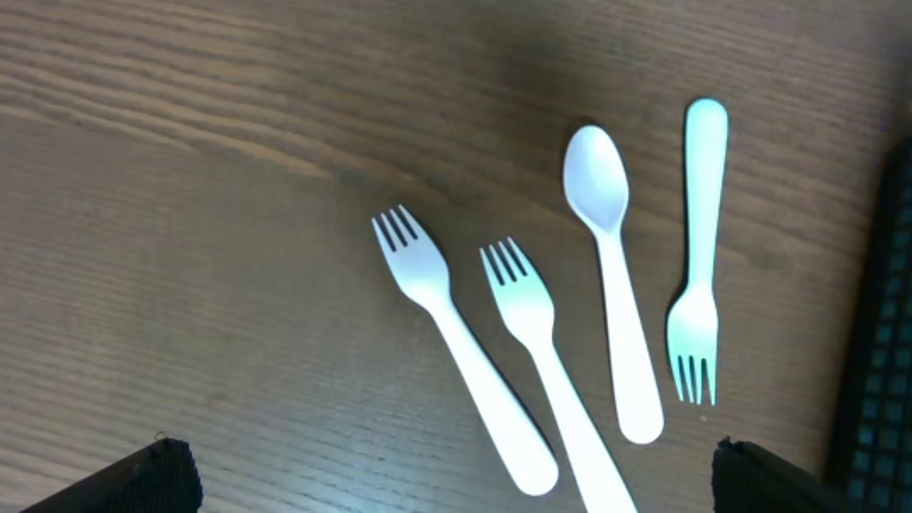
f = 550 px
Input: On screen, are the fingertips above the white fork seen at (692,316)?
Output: no
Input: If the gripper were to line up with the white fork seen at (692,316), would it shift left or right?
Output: right
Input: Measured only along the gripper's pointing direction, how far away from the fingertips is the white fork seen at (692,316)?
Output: 6.7 inches
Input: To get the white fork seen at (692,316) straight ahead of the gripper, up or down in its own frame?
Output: down
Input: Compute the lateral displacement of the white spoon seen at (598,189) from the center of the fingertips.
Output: right 3.1 inches
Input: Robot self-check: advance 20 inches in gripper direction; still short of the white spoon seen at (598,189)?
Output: no
